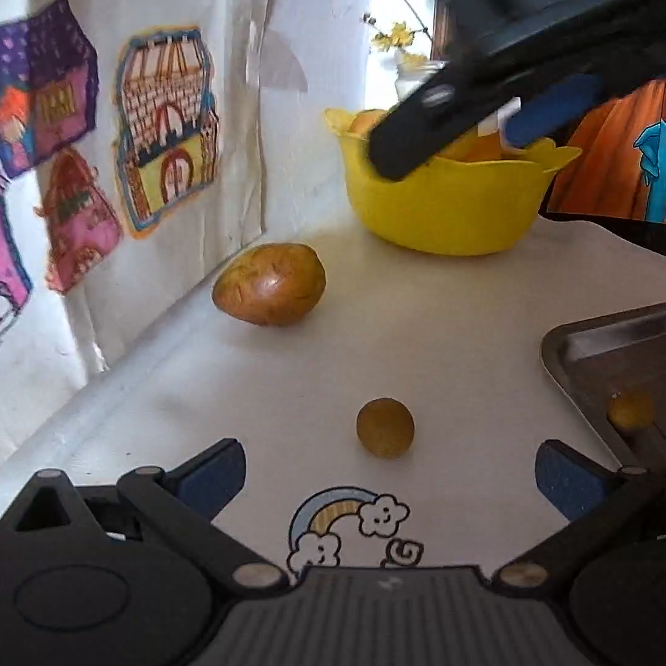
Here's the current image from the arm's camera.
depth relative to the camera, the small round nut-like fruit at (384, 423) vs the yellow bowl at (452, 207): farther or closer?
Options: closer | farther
closer
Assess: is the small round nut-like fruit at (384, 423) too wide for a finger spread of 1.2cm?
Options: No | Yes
Yes
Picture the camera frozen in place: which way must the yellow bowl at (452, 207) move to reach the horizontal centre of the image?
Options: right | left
left
